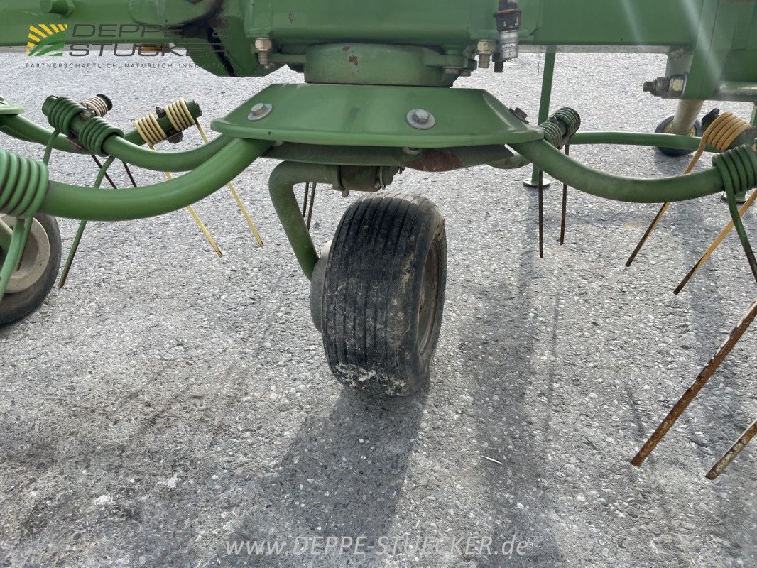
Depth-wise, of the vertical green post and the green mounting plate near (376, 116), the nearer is the green mounting plate.
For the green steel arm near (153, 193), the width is 0.05 meters.
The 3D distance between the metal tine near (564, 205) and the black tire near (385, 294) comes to 0.92 meters.
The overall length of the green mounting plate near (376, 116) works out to 0.54 meters.
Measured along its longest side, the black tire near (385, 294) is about 0.40 meters.
